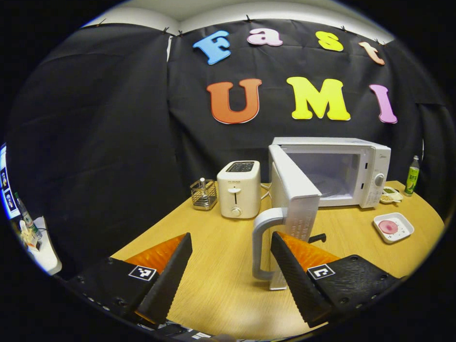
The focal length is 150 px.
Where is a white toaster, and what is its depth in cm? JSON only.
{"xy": [239, 174], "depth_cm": 43.2}
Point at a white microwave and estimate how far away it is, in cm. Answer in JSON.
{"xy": [343, 163], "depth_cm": 49.0}
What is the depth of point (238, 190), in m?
0.415
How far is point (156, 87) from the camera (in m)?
0.665
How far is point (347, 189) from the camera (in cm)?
44.9
